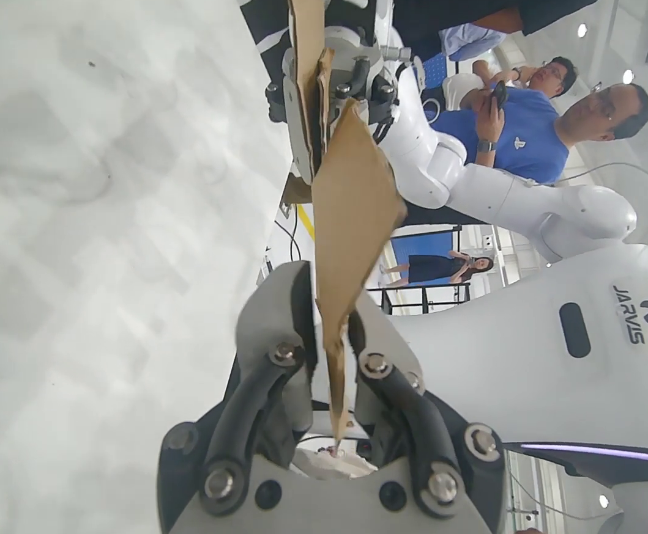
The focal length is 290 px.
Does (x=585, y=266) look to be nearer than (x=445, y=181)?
Yes

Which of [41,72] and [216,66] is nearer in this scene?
[41,72]

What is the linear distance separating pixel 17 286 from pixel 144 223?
0.425 ft

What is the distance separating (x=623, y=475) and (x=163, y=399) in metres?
0.51

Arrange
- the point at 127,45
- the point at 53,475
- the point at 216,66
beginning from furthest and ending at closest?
the point at 216,66 → the point at 127,45 → the point at 53,475

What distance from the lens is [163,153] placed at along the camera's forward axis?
1.146ft

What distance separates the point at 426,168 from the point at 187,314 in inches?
16.24

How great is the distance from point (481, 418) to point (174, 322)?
0.41 meters

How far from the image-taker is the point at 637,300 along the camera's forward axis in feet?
0.93

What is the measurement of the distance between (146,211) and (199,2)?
34.0 cm

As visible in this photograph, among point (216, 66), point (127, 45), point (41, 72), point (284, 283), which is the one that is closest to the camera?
point (284, 283)

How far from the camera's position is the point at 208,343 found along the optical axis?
390 millimetres

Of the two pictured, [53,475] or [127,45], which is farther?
[127,45]

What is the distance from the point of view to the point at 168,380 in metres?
0.32

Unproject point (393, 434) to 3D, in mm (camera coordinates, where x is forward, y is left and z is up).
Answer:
(74, -19, -45)

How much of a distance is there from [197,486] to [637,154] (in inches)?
212.51

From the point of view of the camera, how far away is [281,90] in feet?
0.64

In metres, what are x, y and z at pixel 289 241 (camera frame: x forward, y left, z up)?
(1.872, 0.215, 0.162)

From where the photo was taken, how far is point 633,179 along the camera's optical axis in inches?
136.03

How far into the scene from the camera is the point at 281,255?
5.812ft

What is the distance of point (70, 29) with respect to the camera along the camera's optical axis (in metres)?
0.26

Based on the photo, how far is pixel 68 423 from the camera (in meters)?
0.22

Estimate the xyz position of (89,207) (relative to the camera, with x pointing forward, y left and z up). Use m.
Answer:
(0.265, 0.211, 0.054)
